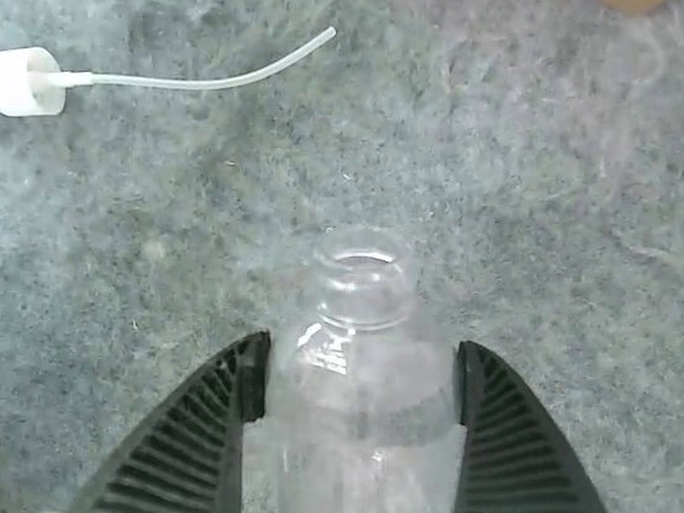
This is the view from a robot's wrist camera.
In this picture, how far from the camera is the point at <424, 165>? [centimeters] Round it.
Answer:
Maybe 21cm.
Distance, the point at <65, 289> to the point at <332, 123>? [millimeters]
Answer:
About 123mm.
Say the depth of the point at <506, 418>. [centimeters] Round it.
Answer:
Depth: 10cm.
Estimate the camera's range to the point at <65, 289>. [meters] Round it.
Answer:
0.22m or so.
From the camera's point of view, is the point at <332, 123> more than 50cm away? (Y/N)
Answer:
N
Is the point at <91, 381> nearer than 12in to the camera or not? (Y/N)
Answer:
Y
